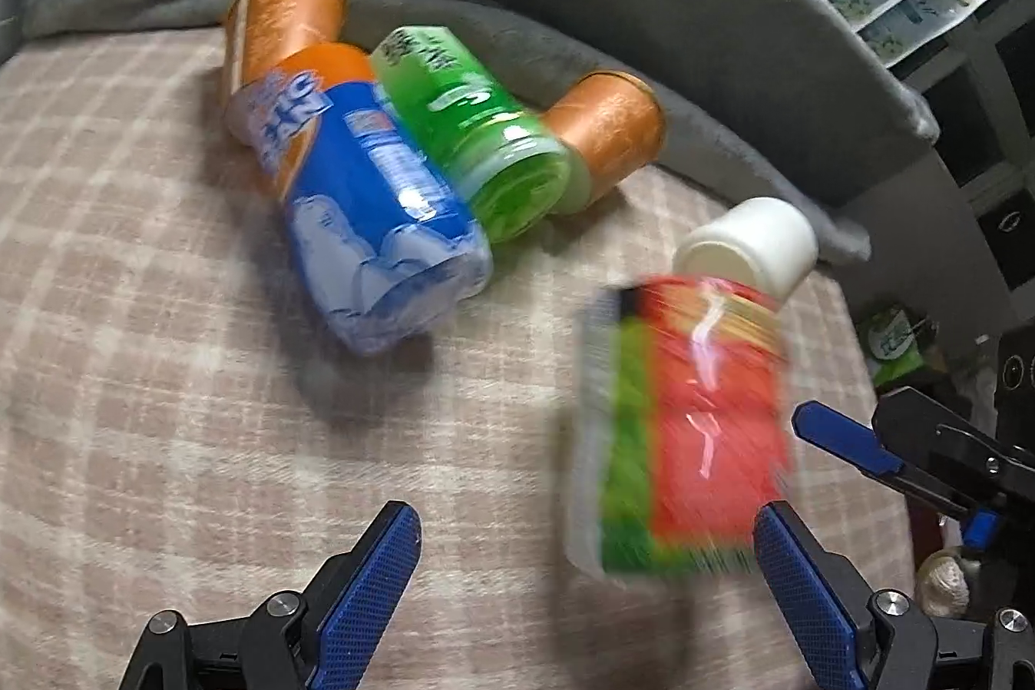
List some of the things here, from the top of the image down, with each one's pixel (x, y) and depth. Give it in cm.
- orange cylindrical can: [613, 122], 23.0 cm
- green bottle: [510, 170], 17.3 cm
- white refill pouch: [767, 245], 24.7 cm

